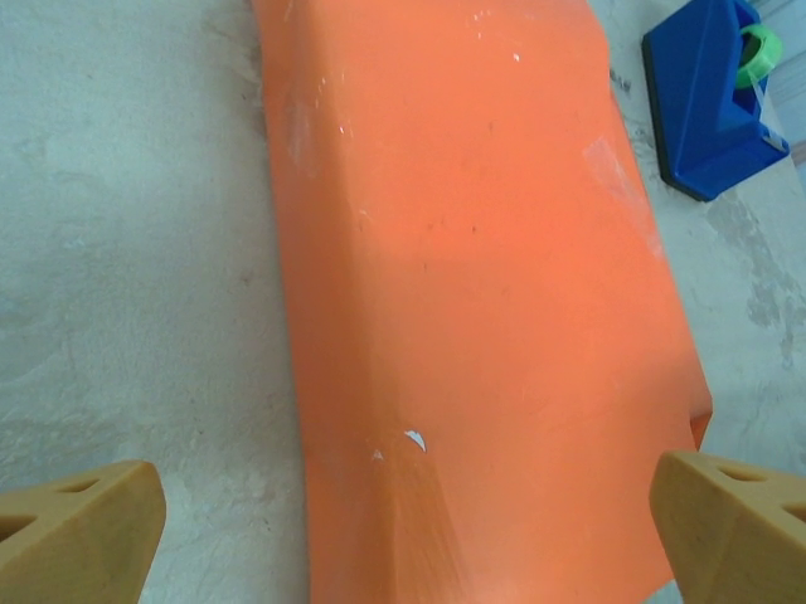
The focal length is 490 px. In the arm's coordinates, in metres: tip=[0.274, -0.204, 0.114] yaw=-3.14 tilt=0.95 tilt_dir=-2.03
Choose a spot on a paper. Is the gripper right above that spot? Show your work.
Paper: pixel (480, 291)
Spot straight below the gripper: (253, 479)
Error right in the image ≈ 0.042 m
Error up in the image ≈ 0.055 m
Image right, in the arm's axes = (cos(yaw), sin(yaw)) = (cos(-3.14), sin(-3.14)) = (-1.000, -0.002)
Image up, in the arm's axes = (-sin(yaw), cos(yaw)) = (0.002, -1.000)
Move = error right × image right + error up × image up = 0.042 × (-1.000, -0.002) + 0.055 × (0.002, -1.000) = (-0.042, -0.055) m
New position = tip + move = (0.274, -0.204) + (-0.042, -0.055) = (0.232, -0.259) m
Distance to move = √((-0.042)² + (-0.055)²) = 0.069 m
Lined up (within 0.02 m)? 0.069 ≥ 0.02, so no
